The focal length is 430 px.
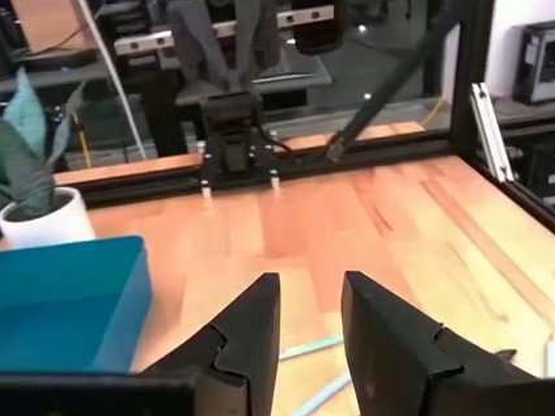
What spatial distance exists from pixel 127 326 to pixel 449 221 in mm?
390

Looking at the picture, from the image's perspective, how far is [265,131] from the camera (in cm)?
67.6

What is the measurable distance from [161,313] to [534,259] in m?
0.398

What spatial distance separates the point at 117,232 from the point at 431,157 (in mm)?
501

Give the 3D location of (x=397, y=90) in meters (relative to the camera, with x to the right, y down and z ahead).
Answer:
(0.178, -0.174, 0.634)

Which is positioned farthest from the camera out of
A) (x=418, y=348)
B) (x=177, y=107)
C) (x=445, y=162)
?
(x=177, y=107)

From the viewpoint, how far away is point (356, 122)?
0.652 meters

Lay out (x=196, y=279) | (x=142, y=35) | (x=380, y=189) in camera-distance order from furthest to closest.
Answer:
1. (x=380, y=189)
2. (x=196, y=279)
3. (x=142, y=35)

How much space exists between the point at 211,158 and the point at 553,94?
3.412 meters

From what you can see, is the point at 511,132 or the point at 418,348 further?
the point at 511,132

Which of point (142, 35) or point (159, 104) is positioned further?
point (159, 104)

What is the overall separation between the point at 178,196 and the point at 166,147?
0.389m

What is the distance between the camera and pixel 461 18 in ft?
1.937

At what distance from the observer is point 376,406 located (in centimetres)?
7.9

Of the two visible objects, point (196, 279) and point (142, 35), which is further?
point (196, 279)

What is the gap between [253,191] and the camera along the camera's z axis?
657 mm

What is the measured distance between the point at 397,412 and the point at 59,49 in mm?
1220

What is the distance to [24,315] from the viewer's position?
1.492 feet

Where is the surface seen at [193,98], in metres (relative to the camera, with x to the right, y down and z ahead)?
(-0.190, -0.245, 0.955)

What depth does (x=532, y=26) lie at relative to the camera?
123.06 inches

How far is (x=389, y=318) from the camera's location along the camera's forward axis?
77mm

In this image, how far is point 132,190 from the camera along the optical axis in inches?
26.74

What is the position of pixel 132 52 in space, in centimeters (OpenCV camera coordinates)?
(-11.3, -12.1, 33.0)
